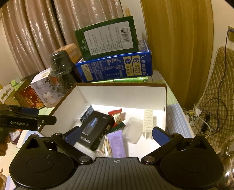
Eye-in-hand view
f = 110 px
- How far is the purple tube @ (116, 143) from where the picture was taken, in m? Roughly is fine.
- approx. 0.29 m
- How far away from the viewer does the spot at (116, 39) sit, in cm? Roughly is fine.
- approx. 31 cm
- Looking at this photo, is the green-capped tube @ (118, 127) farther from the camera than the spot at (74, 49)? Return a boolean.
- false
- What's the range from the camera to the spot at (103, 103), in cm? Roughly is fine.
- approx. 45 cm
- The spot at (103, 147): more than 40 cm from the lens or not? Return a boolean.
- false
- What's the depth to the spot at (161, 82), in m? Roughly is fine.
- approx. 0.50 m
